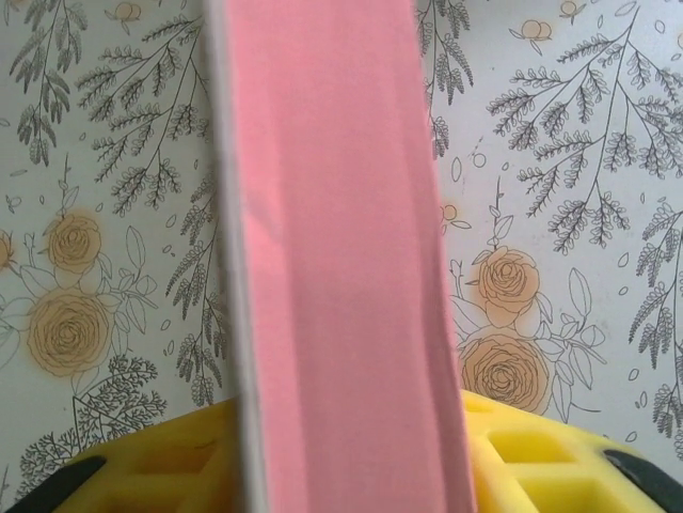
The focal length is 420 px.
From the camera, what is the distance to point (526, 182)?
0.185 metres

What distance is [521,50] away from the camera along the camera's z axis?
0.635ft

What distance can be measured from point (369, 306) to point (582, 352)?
15.3cm

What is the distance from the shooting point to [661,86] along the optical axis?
0.187m

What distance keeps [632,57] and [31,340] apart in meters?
0.307

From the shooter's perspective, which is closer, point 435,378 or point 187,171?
point 435,378

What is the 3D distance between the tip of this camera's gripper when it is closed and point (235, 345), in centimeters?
10.3

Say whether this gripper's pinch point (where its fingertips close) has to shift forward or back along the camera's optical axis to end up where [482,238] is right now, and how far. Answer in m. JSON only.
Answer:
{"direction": "forward", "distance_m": 0.089}

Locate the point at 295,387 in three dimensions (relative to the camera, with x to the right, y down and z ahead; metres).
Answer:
(-0.007, 0.018, 0.058)

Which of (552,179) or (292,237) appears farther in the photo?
(552,179)

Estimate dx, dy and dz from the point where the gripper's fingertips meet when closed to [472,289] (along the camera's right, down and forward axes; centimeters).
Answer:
(5.3, -2.1, 8.7)

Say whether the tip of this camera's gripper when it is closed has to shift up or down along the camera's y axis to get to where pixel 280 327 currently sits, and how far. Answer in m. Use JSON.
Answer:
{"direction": "up", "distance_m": 0.025}

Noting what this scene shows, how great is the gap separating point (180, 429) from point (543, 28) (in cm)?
22.1

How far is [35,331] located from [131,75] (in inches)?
5.17

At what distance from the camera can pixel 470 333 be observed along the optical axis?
0.584ft

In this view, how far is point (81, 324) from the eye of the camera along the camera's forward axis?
0.190 meters

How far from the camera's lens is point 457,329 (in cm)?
17.9

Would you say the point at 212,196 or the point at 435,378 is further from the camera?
the point at 212,196

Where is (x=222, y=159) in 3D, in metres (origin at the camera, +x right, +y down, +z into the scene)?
(-0.058, -0.046, 0.196)

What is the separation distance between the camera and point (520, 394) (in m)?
0.173

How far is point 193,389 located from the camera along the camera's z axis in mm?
183

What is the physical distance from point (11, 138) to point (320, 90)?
22.0 centimetres

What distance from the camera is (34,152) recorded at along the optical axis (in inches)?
8.01

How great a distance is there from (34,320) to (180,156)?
0.102m

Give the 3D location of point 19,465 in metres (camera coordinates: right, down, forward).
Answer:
(-0.145, 0.092, 0.183)
